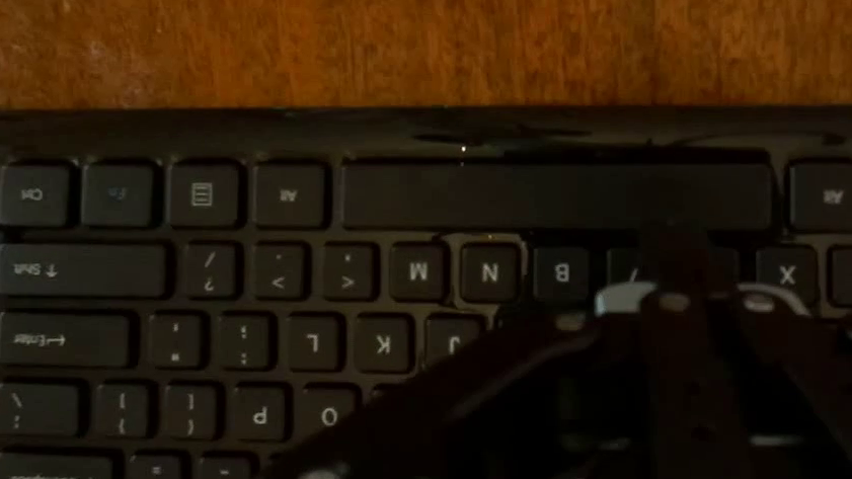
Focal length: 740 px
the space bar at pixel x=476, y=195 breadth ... 17 mm
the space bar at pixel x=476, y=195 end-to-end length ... 110 mm
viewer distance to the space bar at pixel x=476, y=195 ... 194 mm
